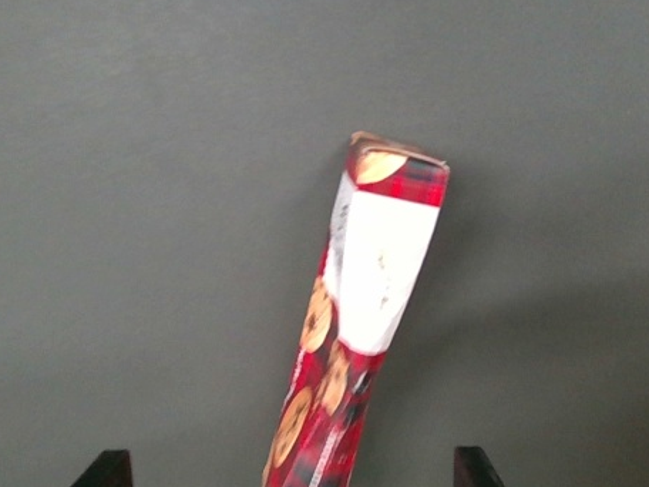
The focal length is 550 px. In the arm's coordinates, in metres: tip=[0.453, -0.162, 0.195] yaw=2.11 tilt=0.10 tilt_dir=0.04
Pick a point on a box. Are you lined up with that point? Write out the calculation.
Box: at (347, 351)
Spot straight below the gripper: (321, 288)
Error right in the image ≈ 0.016 m
Error up in the image ≈ -0.010 m
Image right, in the arm's axes = (cos(yaw), sin(yaw)) = (cos(2.11), sin(2.11)) = (-0.513, 0.858)
Image up, in the arm's axes = (-sin(yaw), cos(yaw)) = (-0.858, -0.513)
Move = error right × image right + error up × image up = 0.016 × (-0.513, 0.858) + (-0.010) × (-0.858, -0.513) = (0.000, 0.019) m
Target = tip + move = (0.453, -0.162) + (0.000, 0.019) = (0.453, -0.143) m
Distance to move = √(0.000² + 0.019²) = 0.019 m
Lined up (within 0.02 m)? 0.019 < 0.02, so yes
